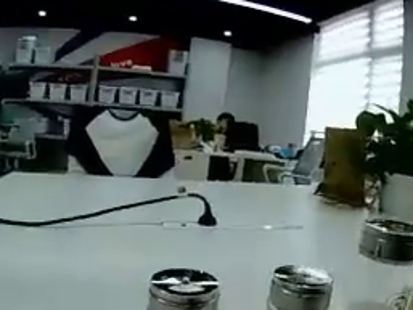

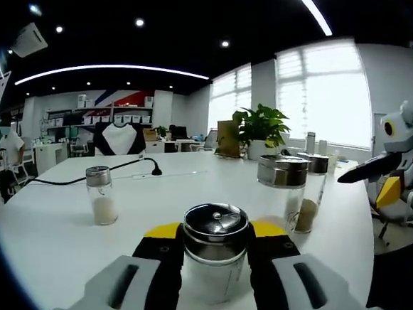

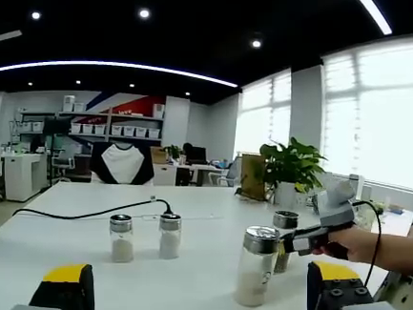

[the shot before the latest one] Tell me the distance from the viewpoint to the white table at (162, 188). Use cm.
37.9 cm.
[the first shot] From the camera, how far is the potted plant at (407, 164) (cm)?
87.8 cm.
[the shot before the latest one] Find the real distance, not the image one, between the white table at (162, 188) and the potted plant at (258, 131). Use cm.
68.9 cm.
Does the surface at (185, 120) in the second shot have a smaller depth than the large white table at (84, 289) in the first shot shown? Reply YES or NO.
NO.
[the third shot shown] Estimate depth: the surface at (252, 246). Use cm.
24.2 cm.
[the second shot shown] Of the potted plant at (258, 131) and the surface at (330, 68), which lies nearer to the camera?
The potted plant at (258, 131).
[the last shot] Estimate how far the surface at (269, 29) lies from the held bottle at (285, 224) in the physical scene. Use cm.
293.2 cm.
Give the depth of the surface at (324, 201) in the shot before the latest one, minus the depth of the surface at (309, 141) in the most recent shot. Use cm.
-236.0 cm.
